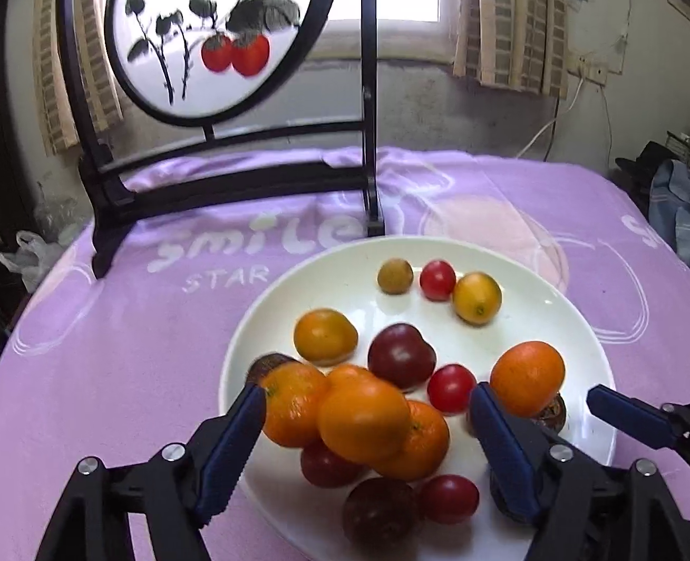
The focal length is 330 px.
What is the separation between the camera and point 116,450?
0.17m

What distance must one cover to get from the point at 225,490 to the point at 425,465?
3.91 inches

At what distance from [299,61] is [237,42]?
0.07 meters

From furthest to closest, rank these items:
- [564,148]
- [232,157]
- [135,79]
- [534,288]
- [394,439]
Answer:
[564,148] > [232,157] > [135,79] > [534,288] > [394,439]

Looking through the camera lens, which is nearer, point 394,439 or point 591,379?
point 394,439

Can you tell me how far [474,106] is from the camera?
828 millimetres

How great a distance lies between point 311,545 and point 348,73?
3.185 feet

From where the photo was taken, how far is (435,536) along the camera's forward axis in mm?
125

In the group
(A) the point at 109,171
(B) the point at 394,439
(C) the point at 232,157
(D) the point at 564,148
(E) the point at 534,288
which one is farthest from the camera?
(D) the point at 564,148

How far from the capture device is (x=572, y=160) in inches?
34.76

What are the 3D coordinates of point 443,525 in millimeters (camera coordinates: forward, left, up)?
(130, -50, -129)

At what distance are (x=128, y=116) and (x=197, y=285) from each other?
3.122 ft

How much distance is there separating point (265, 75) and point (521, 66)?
2.250ft

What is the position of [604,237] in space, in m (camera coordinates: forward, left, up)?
(0.299, -0.312, 0.060)

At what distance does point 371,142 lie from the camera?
0.30 meters

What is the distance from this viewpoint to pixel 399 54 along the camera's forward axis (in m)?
0.73

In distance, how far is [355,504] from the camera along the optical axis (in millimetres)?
117

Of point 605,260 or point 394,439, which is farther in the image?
point 605,260

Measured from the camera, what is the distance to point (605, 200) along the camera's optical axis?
0.36 meters

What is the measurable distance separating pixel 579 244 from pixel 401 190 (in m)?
0.22

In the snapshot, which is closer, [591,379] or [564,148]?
[591,379]

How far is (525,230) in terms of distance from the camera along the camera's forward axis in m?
0.31

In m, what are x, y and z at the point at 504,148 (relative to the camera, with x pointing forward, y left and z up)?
(0.909, -0.510, 0.442)
